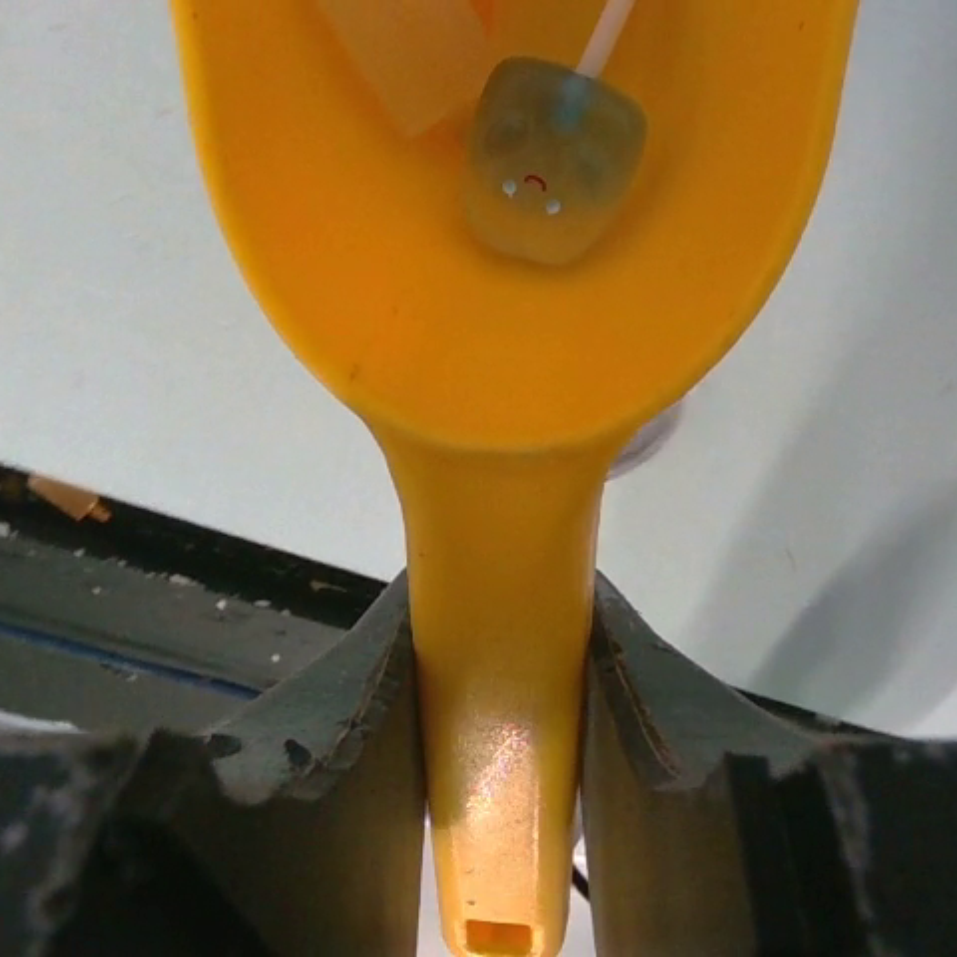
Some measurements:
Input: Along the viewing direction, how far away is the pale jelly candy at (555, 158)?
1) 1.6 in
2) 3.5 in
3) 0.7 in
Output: 2) 3.5 in
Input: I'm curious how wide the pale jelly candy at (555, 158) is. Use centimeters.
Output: 1.7 cm.
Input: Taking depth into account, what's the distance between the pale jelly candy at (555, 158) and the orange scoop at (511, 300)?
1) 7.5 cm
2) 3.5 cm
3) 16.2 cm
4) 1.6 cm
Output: 4) 1.6 cm
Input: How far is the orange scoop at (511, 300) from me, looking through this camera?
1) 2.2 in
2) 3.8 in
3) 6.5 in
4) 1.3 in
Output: 2) 3.8 in
